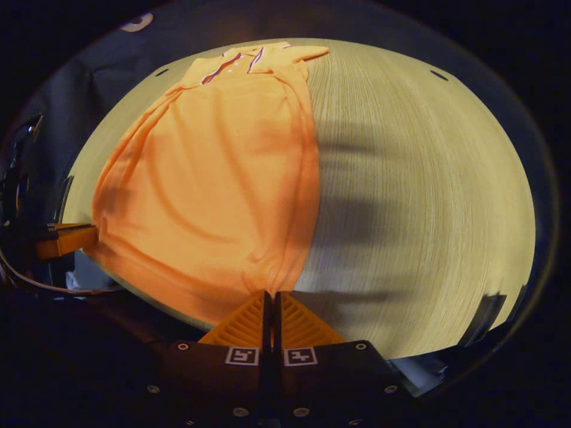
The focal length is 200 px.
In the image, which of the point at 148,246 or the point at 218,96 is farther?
the point at 218,96

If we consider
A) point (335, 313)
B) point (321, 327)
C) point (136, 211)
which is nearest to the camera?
point (321, 327)

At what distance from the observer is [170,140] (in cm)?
19.3

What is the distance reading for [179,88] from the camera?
0.233 meters

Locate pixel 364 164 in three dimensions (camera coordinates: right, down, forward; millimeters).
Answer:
(73, -51, 159)

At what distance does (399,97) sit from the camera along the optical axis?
0.185m

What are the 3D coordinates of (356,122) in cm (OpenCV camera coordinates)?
(7.9, -11.3, 17.6)

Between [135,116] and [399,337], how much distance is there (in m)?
0.550

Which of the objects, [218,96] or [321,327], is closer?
[321,327]

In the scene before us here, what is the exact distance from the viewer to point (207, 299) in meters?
0.139

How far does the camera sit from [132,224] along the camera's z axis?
169 mm

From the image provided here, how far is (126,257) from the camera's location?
157 millimetres

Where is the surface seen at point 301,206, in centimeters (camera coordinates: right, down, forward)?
(1.3, -0.7, 15.3)

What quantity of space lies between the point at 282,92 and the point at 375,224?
0.670 ft

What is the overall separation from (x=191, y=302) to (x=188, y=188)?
127 mm

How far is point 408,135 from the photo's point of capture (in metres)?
0.164

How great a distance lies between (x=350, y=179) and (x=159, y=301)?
0.764 ft

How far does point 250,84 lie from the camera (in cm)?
21.1

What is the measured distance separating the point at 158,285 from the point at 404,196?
25.4 cm

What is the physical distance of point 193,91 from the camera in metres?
0.227

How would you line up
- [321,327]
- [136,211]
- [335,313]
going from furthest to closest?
[136,211] > [335,313] > [321,327]

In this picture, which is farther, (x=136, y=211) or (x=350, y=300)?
(x=136, y=211)

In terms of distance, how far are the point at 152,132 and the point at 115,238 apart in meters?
0.179
